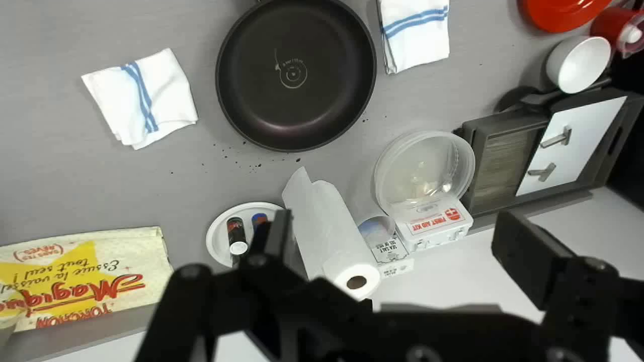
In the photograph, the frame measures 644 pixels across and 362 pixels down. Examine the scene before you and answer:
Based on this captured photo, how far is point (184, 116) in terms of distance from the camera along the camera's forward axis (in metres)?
0.696

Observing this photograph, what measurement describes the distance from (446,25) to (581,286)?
2.405 feet

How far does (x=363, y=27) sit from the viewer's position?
0.649m

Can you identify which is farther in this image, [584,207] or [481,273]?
[584,207]

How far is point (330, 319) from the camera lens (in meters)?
0.084

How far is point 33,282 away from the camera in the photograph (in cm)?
83.2

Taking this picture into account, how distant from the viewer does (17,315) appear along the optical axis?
2.847 feet

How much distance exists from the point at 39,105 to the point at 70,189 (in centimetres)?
18.1

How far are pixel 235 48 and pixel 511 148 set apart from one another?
26.20 inches

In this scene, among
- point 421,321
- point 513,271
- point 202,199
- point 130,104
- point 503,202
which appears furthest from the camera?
point 503,202

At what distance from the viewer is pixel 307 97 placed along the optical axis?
741 millimetres

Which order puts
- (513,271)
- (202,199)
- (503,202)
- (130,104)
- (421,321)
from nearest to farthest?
(421,321), (513,271), (130,104), (202,199), (503,202)

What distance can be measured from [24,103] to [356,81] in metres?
0.594

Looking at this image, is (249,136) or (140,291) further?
(140,291)

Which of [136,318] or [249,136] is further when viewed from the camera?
[136,318]

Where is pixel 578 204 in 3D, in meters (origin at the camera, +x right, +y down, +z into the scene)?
(0.746, 0.065, 1.081)

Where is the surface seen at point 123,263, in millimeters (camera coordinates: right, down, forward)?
(-468, 191, 867)

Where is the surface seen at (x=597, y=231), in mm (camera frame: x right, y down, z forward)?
(753, 133, 1015)

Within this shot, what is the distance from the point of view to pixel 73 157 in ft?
2.350

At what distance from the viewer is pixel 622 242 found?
0.986 m

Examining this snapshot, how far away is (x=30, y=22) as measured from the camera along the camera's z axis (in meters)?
0.581

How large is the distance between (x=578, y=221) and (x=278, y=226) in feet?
3.813

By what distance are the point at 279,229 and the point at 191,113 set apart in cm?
62.7
